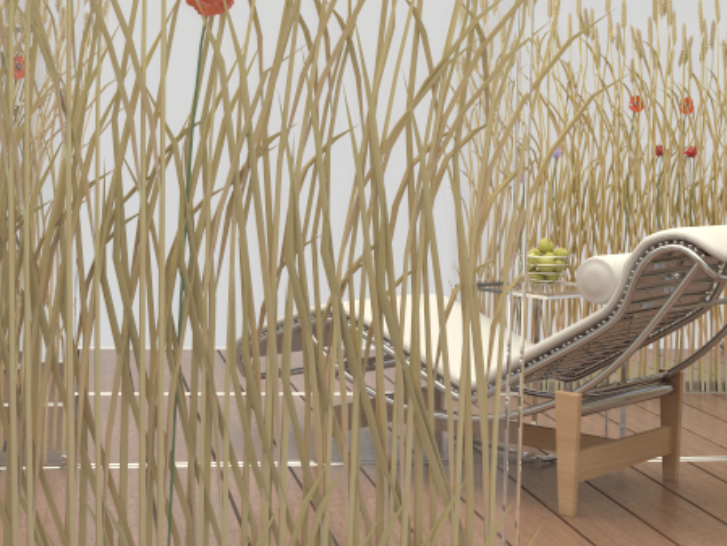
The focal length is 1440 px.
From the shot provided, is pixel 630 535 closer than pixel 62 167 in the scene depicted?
No

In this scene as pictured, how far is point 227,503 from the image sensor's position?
196cm

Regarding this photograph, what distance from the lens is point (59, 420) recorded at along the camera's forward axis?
191 centimetres

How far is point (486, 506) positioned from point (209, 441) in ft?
1.30

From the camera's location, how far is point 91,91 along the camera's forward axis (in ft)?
6.16

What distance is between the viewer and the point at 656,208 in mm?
6016

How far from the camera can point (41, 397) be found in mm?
1901

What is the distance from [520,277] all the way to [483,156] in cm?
18

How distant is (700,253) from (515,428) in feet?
7.42

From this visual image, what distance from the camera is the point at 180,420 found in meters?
1.94

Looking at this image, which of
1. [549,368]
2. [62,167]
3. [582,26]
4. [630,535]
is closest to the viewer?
[62,167]

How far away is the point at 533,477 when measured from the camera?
4.50 metres

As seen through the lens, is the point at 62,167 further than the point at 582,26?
No

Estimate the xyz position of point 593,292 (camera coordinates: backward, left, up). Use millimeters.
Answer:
(-3997, -635, -51)

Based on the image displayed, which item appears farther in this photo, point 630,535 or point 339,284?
point 630,535

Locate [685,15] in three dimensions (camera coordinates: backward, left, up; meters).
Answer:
(-5.96, -1.35, 1.08)

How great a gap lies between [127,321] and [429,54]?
0.55m

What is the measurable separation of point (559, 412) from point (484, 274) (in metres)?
2.10

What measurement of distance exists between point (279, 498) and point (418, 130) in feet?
1.75

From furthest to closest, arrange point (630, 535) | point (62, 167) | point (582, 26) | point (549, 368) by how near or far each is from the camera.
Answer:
point (582, 26), point (549, 368), point (630, 535), point (62, 167)

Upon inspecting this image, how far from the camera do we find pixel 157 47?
1.89 metres

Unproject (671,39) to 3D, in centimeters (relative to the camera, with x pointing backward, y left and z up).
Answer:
(-596, -129, 98)

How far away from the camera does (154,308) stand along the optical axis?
1.92 metres
